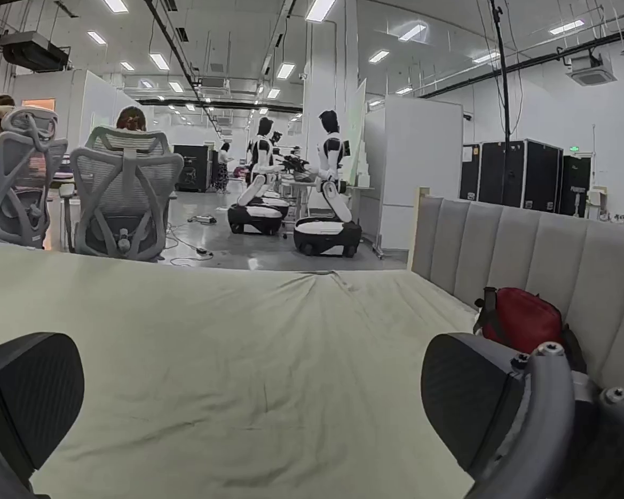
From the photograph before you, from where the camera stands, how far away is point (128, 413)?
0.418m

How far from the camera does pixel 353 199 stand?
12.707ft

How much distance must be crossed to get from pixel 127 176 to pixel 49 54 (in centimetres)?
653.5

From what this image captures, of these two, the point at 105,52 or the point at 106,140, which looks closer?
the point at 106,140

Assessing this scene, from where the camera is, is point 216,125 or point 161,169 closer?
point 161,169

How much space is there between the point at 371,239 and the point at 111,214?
2.964 metres

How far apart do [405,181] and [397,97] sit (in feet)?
3.026

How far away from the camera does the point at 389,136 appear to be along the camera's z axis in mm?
3095

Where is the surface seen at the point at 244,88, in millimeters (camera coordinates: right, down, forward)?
(-1775, -4391, 7340)

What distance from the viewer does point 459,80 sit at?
22.819ft

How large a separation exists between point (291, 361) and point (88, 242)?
1172 mm

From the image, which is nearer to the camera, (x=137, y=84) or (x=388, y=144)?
(x=388, y=144)

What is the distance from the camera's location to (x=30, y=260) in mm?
857

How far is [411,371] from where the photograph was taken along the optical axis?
661 mm

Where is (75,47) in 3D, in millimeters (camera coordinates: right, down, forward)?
(-5580, -4650, 4535)

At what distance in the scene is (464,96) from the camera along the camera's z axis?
22.735 feet

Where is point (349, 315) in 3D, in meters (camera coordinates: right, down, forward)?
(0.119, 0.204, 0.931)

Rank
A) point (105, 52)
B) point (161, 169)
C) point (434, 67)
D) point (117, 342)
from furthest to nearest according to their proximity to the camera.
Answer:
point (434, 67), point (105, 52), point (161, 169), point (117, 342)

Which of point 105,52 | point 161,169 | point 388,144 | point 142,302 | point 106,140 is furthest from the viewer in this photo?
point 105,52

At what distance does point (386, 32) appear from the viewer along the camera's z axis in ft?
19.435

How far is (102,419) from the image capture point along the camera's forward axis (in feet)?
1.248

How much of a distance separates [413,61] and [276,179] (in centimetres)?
583.4

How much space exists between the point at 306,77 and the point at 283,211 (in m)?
3.306
